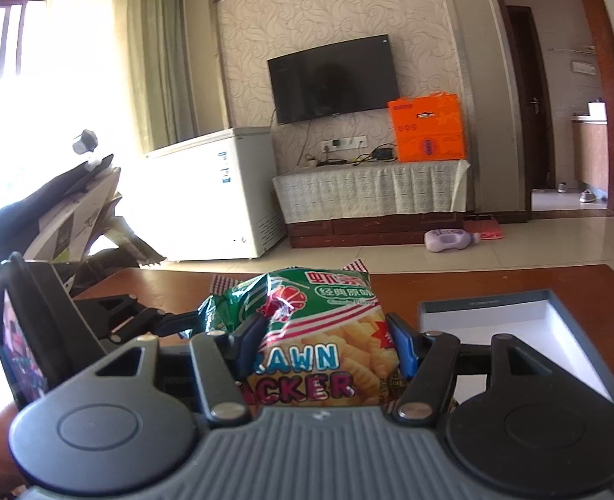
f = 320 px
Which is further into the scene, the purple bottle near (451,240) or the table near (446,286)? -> purple bottle
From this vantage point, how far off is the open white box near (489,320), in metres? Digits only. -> 0.33
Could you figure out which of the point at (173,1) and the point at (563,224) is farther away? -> point at (173,1)
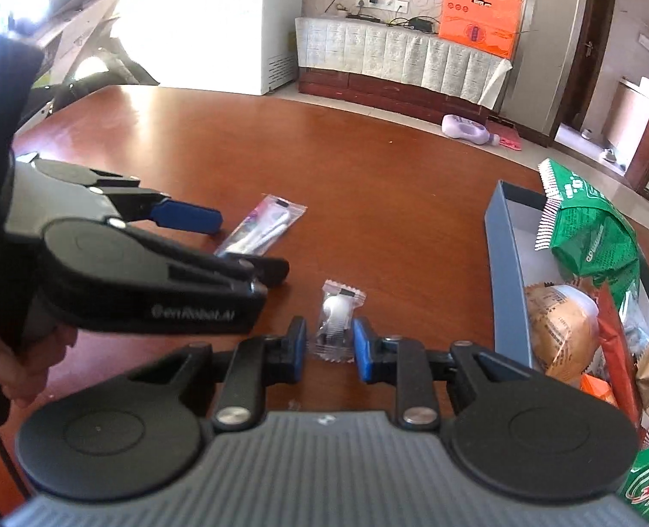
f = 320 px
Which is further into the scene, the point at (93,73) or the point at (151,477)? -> point at (93,73)
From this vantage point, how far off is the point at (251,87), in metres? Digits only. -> 1.71
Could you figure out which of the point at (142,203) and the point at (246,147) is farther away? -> point at (246,147)
